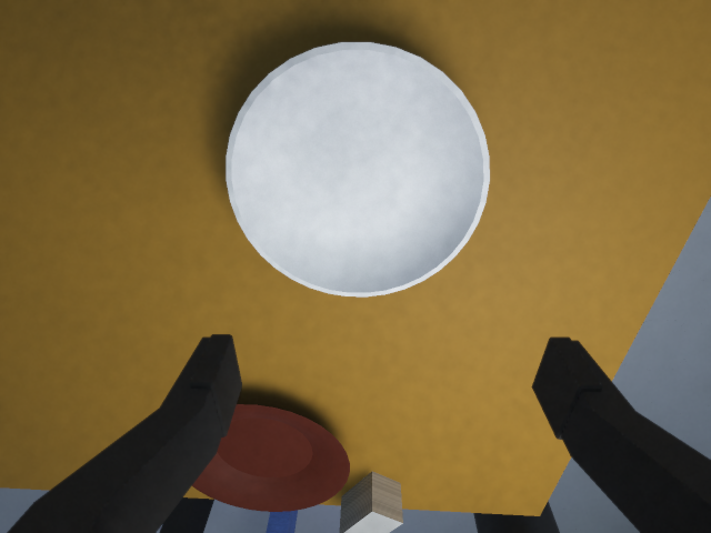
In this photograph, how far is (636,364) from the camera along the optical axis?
1.39 m

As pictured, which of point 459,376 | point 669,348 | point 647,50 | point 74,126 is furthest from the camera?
point 669,348

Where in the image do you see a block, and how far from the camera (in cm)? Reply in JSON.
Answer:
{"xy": [372, 505], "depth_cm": 34.9}

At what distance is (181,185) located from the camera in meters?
0.23

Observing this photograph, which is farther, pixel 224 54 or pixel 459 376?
pixel 459 376

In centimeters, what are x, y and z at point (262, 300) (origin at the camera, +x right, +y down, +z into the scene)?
(-6.4, 2.3, 27.4)

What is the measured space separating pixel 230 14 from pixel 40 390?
33.6cm

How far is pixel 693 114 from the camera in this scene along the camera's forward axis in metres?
0.20

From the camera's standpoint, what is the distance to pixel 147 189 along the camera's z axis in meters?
0.23

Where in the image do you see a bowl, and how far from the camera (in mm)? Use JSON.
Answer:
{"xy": [358, 169], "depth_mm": 219}

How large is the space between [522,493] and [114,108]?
459 millimetres

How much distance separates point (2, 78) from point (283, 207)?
15.6 cm

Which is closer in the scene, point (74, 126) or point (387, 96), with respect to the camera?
point (387, 96)

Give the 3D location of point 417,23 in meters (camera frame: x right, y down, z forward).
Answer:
(0.029, -0.114, 0.186)

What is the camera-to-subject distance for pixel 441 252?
22.6cm

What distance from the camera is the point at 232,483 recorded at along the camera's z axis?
0.38 metres

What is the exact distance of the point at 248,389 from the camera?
322 millimetres

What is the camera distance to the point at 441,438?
346 millimetres

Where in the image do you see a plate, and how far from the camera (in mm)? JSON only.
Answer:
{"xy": [274, 462], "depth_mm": 367}

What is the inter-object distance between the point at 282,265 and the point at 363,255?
0.05m
